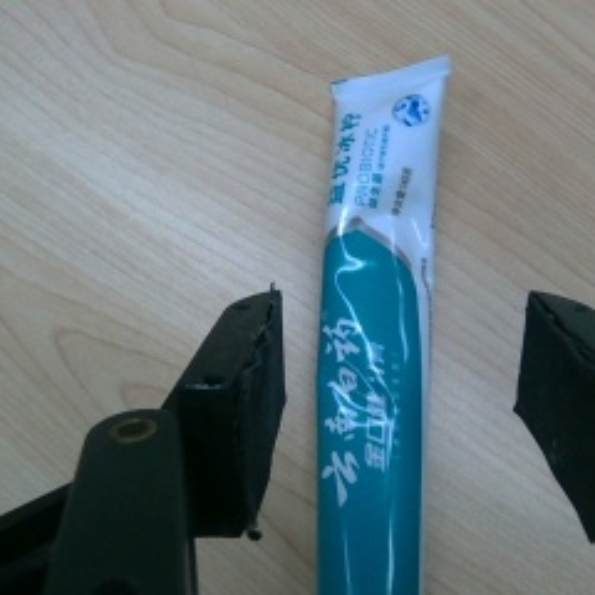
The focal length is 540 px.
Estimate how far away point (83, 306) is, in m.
0.179
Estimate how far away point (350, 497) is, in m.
0.150
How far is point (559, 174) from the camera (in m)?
0.212
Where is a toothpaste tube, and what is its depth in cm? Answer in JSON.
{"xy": [373, 378], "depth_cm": 16.0}
